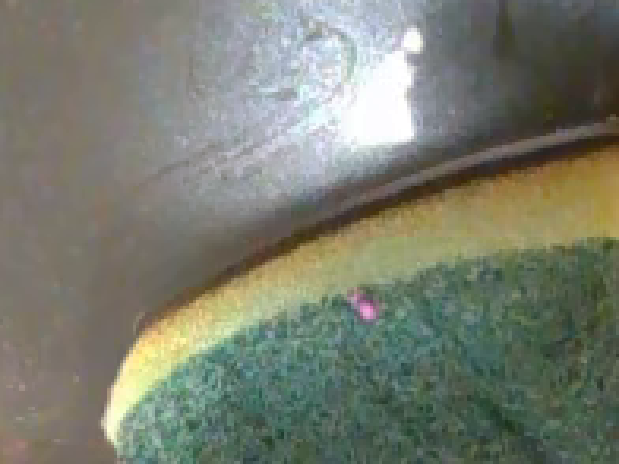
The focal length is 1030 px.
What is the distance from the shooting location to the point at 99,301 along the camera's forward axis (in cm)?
12.4

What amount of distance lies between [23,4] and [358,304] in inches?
2.21

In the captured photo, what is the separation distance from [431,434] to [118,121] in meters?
0.05

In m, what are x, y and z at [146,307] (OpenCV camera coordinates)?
(-0.018, 0.009, 0.122)

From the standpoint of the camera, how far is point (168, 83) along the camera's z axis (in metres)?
0.12

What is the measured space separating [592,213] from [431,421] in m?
0.02

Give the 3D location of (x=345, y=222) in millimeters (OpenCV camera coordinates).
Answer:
(4, -1, 115)

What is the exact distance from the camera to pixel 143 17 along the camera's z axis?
0.382 ft

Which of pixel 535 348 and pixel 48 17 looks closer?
pixel 535 348

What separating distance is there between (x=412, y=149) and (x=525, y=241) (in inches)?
1.06

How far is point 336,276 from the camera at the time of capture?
9.4 centimetres

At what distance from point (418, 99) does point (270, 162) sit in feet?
0.06

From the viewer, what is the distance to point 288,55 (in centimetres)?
11.3

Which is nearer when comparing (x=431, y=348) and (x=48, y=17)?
(x=431, y=348)

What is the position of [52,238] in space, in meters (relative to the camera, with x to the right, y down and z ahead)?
(-0.029, 0.001, 0.124)

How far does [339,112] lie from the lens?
113 mm

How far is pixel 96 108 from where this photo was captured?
0.392 feet

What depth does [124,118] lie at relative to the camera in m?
0.12

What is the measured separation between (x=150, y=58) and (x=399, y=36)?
0.093 ft

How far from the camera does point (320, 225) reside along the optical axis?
0.12 metres
